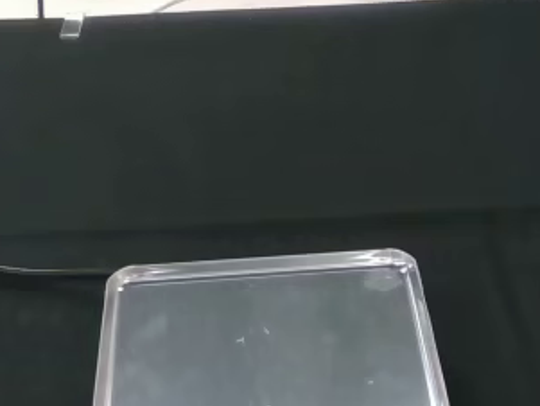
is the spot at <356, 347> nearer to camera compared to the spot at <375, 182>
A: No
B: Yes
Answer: B
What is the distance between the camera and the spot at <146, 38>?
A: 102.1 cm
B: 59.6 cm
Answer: A
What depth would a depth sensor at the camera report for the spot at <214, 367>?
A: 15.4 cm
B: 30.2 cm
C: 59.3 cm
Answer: C
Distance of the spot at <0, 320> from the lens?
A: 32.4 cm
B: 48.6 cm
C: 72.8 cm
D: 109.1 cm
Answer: C
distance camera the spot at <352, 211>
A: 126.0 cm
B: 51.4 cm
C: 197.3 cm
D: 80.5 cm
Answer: D
